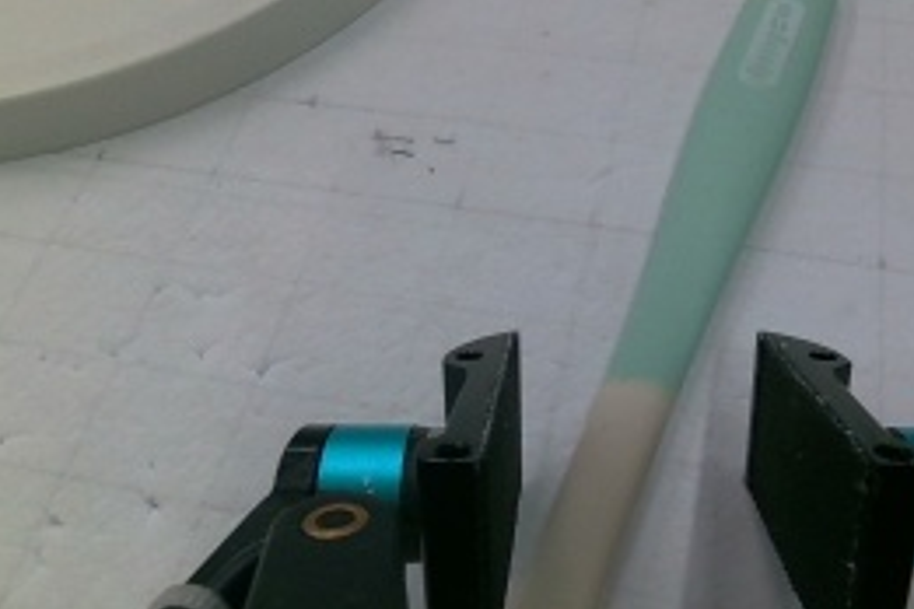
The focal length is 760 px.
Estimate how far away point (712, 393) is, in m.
0.115
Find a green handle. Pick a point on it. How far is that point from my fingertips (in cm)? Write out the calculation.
Where the fingertips would meet: pixel (628, 410), depth: about 11.4 cm
Green handle: pixel (751, 103), depth: about 13.4 cm
Ahead = object depth - fingertip depth = 13.4 - 11.4 = 2.0 cm
Right of the fingertips: about 2.3 cm
Down from the fingertips: about -5.3 cm
Distance = sqrt(ahead^2 + right^2 + down^2) = sqrt(2.0^2 + 2.3^2 + (-5.3)^2) = 6.1 cm
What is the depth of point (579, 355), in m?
0.118
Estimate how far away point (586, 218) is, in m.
0.130
